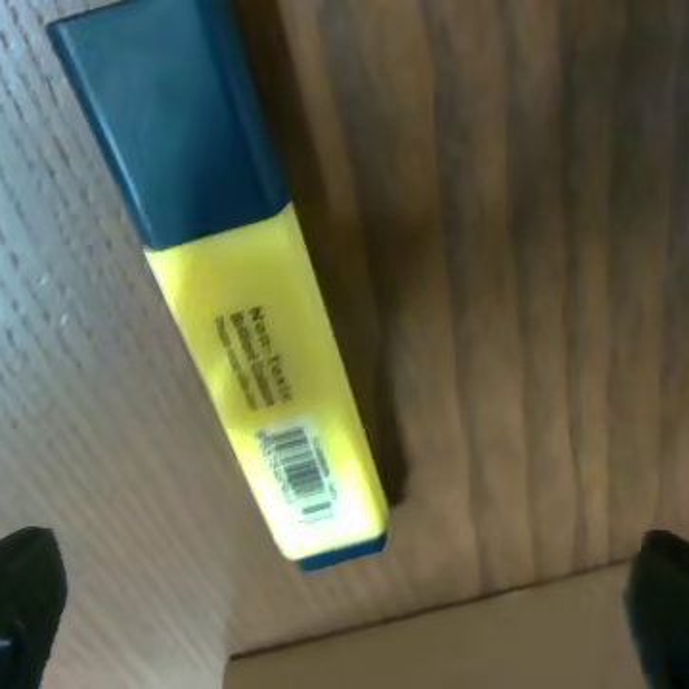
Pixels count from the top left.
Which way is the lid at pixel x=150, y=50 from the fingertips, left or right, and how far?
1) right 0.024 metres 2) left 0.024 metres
2

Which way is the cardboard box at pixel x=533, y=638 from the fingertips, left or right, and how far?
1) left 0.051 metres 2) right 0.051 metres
2

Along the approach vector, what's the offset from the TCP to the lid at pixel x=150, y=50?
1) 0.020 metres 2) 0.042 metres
1

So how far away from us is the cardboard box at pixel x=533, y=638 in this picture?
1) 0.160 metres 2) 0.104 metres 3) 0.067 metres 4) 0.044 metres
1

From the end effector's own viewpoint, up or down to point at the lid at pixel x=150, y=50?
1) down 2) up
2

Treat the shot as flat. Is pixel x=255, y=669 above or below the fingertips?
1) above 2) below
2

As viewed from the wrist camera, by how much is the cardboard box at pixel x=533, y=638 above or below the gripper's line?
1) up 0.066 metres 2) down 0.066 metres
2

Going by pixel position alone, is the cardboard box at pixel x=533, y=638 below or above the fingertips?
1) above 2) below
2

